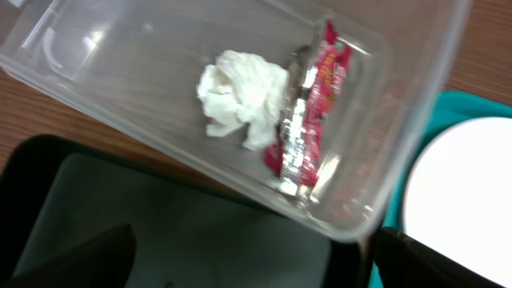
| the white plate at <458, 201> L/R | right |
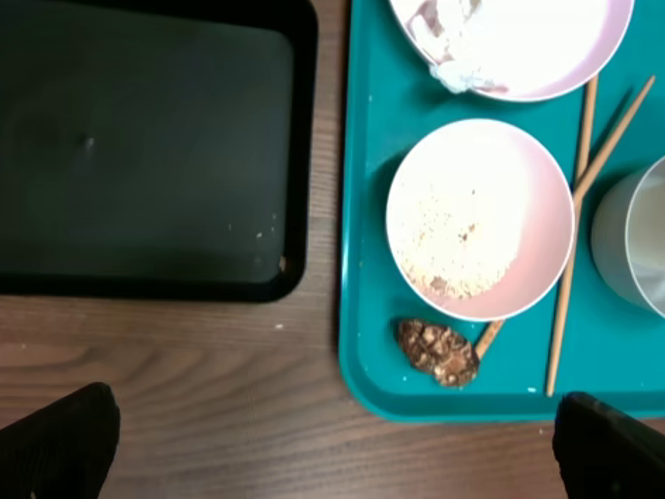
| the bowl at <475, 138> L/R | right |
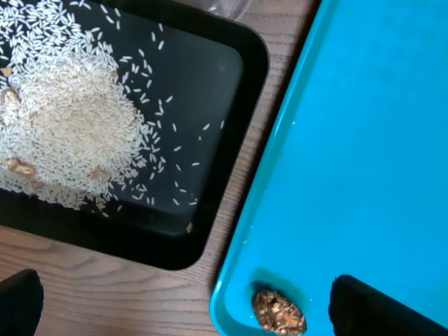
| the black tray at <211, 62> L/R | right |
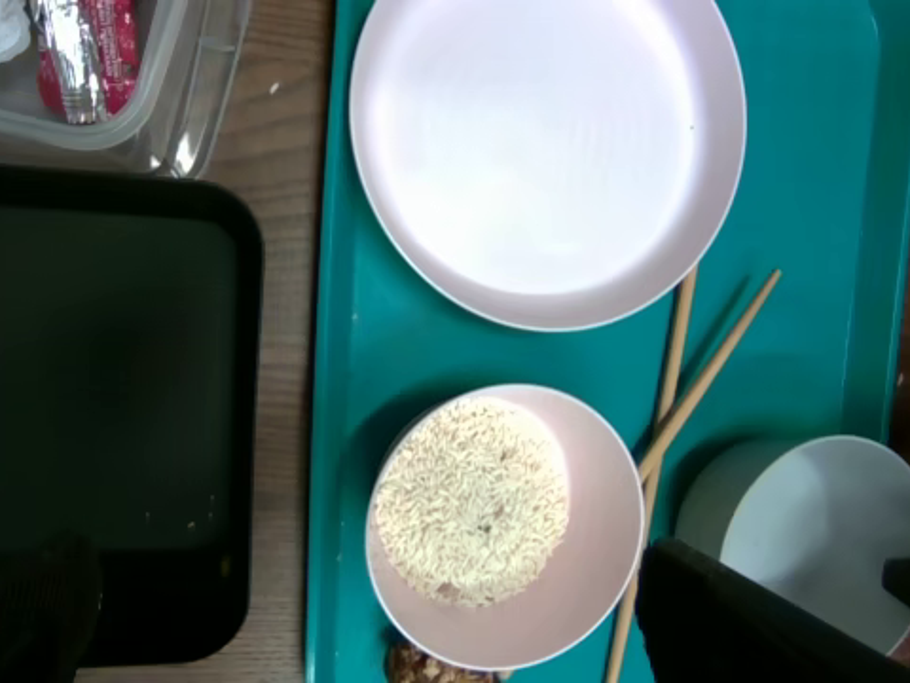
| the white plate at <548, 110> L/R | right |
